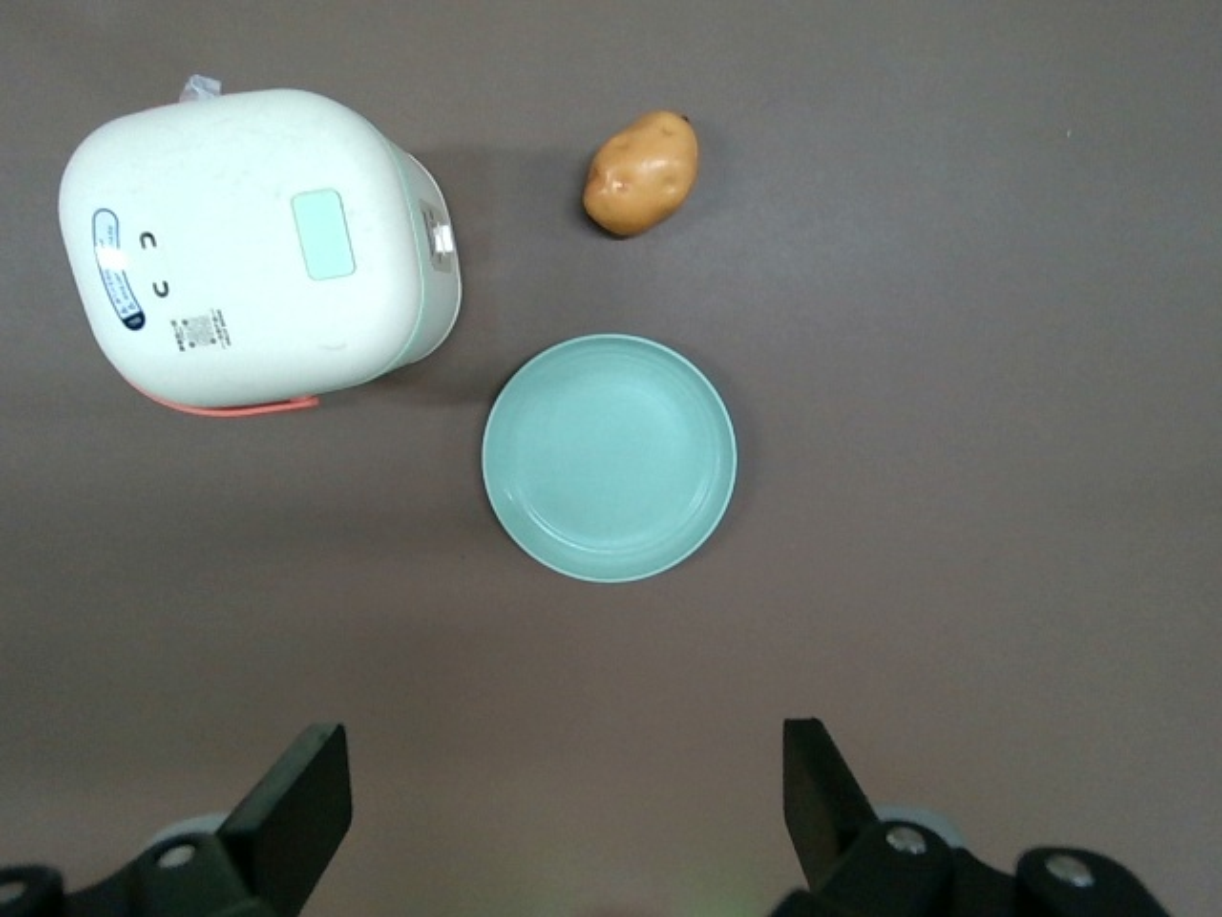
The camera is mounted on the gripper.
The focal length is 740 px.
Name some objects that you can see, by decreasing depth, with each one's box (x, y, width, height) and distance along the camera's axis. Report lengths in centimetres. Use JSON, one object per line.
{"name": "turquoise plate", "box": [483, 334, 254, 249], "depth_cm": 59.2}
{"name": "brown potato", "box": [582, 111, 117, 126], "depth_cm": 50.1}
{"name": "white rice cooker", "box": [59, 90, 401, 326], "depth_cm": 38.7}

